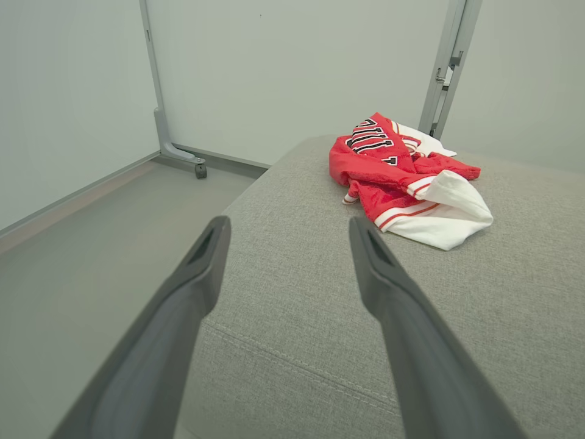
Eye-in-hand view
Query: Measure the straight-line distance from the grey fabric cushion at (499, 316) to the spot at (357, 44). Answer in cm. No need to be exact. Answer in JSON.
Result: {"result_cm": 72}
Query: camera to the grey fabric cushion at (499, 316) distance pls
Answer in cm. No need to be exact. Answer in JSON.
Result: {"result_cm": 25}
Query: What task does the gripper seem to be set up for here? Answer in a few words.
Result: picking up or folding clothing
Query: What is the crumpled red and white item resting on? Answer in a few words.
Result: a grey upholstered surface
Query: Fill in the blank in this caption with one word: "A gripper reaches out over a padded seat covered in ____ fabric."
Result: grey
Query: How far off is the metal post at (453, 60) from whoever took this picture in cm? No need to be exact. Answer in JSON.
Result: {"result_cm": 70}
